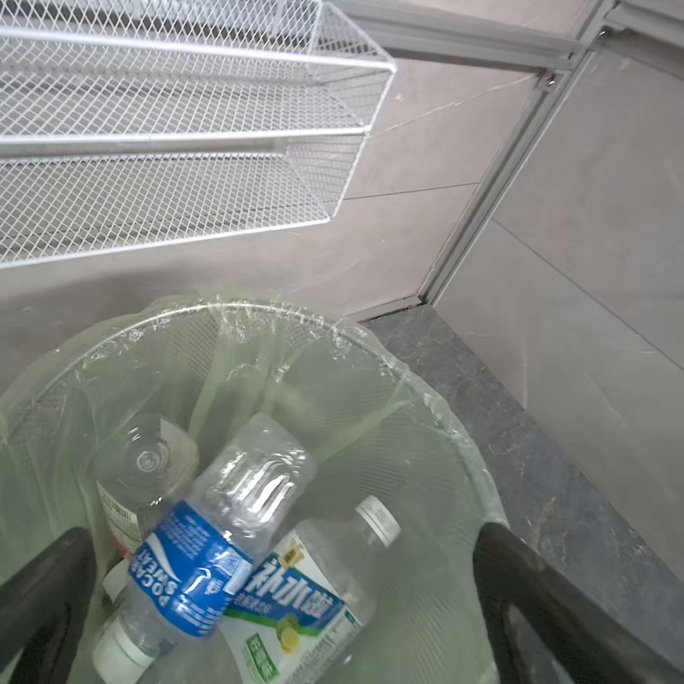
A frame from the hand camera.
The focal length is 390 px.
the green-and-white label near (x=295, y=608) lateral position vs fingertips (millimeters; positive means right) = 6
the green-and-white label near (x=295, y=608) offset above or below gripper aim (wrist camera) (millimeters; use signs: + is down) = 150
